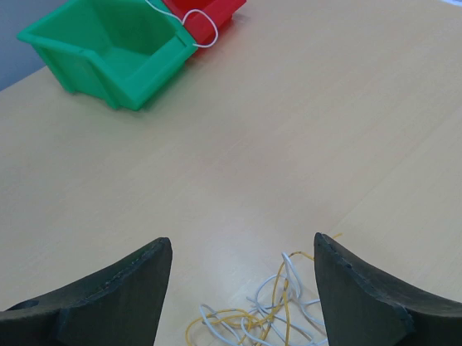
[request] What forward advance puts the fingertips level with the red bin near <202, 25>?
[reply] 35.4cm ahead.
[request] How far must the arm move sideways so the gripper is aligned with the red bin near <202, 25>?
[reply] Best guess: 5.6cm left.
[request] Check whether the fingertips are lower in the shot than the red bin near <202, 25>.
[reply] Yes.
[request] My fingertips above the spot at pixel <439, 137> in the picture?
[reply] No.
